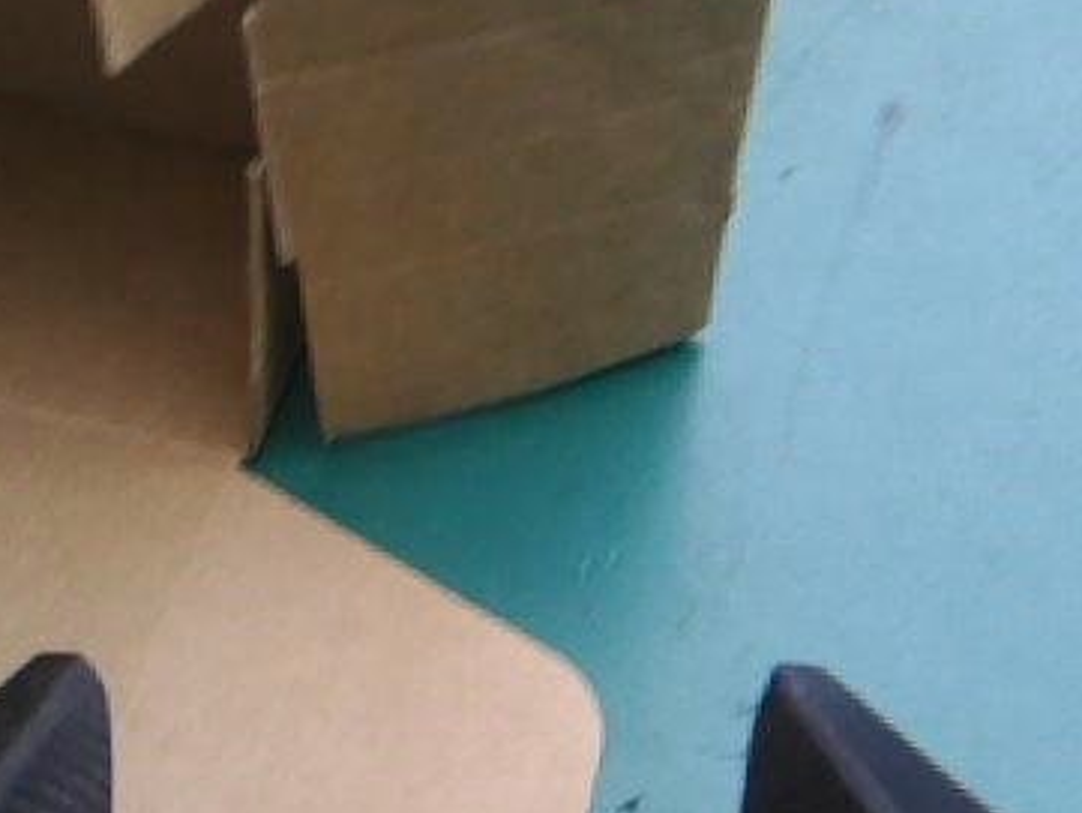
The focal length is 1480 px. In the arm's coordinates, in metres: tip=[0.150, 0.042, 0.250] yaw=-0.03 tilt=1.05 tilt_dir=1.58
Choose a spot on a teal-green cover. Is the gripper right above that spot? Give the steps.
Teal-green cover: pixel (1074, 175)
Spot straight below the gripper: below the image
Offset right in the image: about 0.163 m
Offset up in the image: about 0.242 m
Image right, in the arm's axes = (cos(yaw), sin(yaw)) = (cos(-0.03), sin(-0.03)) = (1.000, -0.030)
Image up, in the arm's axes = (-sin(yaw), cos(yaw)) = (0.030, 1.000)
Move = offset right * image right + offset up * image up = 0.163 * (1.000, -0.030) + 0.242 * (0.030, 1.000) = (0.170, 0.237) m
Target = tip + move = (0.150, 0.042) + (0.170, 0.237) = (0.320, 0.279) m
Distance to move = sqrt(0.170^2 + 0.237^2) = 0.292 m
Lined up (within 0.02 m)? 0.292 >= 0.02, so no
